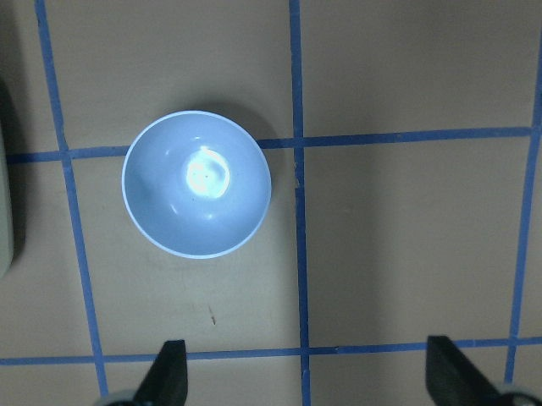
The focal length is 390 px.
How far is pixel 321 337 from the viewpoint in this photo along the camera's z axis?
1.487ft

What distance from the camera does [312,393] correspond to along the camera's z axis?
18.55 inches

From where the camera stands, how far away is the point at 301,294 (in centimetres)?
44.1

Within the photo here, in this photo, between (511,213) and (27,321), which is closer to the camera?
(511,213)

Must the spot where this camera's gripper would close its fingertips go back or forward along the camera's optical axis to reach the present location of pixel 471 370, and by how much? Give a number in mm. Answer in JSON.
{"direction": "back", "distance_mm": 42}

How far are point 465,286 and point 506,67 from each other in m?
0.23

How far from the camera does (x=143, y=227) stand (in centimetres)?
37.2

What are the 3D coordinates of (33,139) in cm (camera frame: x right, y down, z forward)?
(-24.5, -6.7, 40.0)

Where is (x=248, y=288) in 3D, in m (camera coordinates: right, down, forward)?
(-0.028, 0.095, 0.440)

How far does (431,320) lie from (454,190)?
0.15m

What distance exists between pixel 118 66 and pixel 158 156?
9.6 centimetres

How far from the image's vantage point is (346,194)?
41.4 cm

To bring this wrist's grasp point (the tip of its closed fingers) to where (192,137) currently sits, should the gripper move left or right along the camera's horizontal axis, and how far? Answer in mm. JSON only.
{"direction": "left", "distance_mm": 92}

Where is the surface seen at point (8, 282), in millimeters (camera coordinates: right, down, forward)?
(-296, 88, 437)

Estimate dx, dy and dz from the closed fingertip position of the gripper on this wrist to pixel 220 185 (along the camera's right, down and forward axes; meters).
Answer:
(-0.067, -0.077, 0.250)

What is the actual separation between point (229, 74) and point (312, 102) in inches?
3.39

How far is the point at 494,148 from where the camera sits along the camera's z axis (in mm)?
401

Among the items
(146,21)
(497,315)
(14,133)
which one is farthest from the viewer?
(497,315)

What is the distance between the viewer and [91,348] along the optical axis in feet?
1.50

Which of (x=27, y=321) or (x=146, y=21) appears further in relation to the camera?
(x=27, y=321)

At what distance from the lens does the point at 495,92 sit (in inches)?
15.25

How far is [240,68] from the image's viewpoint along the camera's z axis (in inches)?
15.12

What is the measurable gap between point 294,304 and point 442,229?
18.1cm

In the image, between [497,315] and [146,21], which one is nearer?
[146,21]

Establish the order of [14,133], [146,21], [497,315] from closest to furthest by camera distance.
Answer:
[146,21] < [14,133] < [497,315]

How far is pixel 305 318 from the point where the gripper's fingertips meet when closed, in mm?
298

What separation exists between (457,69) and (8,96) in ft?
1.46
